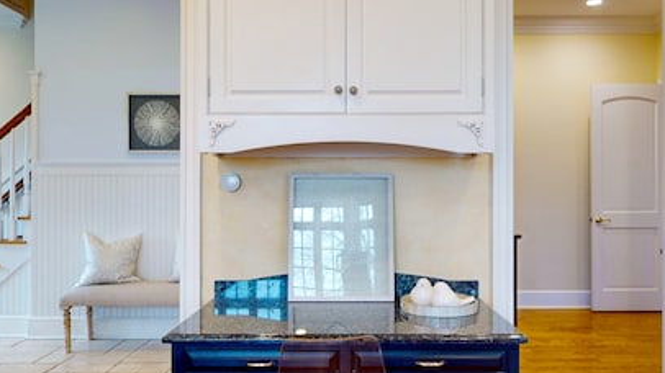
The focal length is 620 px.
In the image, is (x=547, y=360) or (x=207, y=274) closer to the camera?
(x=207, y=274)

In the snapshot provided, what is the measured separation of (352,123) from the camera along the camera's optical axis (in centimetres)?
239

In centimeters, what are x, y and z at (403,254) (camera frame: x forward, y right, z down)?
(269, 31, 30)

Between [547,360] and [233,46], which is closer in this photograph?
[233,46]

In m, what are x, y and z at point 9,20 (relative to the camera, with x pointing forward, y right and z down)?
(6.67, -3.43, -1.77)

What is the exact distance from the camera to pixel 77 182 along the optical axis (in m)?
5.09

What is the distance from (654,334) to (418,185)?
345 cm

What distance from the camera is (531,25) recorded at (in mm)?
6053

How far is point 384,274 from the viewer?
2635mm

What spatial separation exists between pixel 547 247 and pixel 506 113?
150 inches

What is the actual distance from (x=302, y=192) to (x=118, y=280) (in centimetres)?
268

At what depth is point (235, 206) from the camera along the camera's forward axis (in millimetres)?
2720

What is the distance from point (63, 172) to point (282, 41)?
3.38 metres

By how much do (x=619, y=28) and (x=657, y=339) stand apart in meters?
3.03

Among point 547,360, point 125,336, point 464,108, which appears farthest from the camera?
point 125,336

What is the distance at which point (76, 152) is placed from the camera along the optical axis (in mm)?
5115

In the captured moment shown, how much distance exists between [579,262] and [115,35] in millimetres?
4767

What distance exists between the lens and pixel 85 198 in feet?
16.6

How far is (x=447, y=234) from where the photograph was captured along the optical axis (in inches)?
106

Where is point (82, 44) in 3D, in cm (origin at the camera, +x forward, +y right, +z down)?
(514, -205, -116)

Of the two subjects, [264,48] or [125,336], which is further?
[125,336]

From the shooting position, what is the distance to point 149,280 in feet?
16.3

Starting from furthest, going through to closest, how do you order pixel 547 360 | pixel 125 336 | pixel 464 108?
1. pixel 125 336
2. pixel 547 360
3. pixel 464 108
